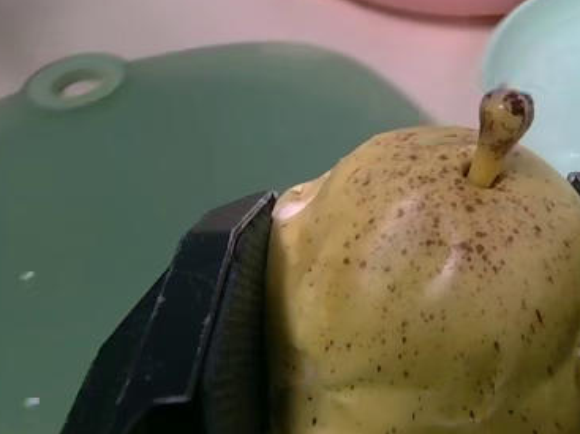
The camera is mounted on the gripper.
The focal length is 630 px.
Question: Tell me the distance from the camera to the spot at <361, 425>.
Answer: 0.07 m

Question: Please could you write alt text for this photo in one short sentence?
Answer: Close-up of a speckled yellow pear beside a black gripper jaw, above a green board or mat.

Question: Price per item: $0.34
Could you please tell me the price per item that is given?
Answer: $0.34 per item

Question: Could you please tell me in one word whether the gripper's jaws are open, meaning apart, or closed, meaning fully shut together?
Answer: Open

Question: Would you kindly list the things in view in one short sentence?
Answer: There is a speckled yellow pear, a black gripper jaw, a green mat or board with a ring-shaped tab, part of a pale mint round dish, and the edge of a pink object.

